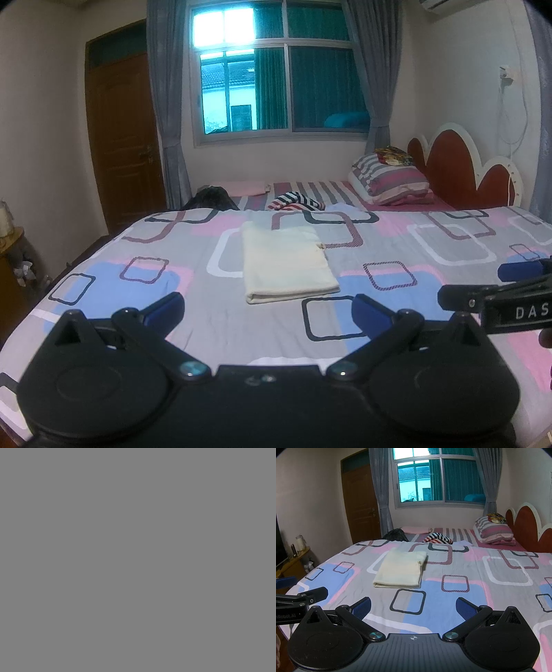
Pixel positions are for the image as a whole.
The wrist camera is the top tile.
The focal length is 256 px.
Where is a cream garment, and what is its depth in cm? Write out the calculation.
Location: (287, 263)
Edges: (243, 263), (324, 253)
Apparent size = √((324 - 243)² + (263 - 253)²) = 82 px
Physical size ≈ 17.5 cm
Distance = focal length × physical size / apparent size = 256 × 17.5 / 82 = 54.6 cm
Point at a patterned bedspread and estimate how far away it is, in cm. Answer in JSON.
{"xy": [449, 248], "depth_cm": 59.1}
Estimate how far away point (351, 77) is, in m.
1.970
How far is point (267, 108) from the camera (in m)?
2.142
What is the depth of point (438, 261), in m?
0.543
